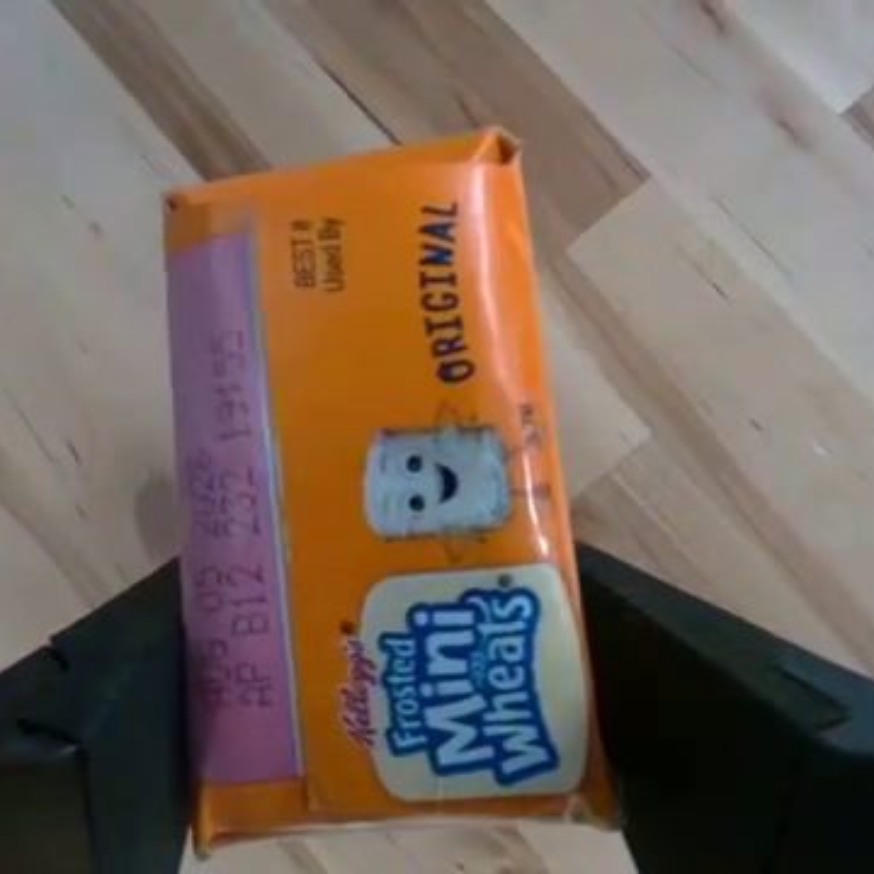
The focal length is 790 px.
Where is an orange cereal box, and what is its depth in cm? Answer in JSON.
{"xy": [387, 610], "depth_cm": 7.8}
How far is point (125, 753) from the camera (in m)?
0.068
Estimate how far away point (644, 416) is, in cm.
19.7
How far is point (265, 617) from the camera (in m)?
0.079
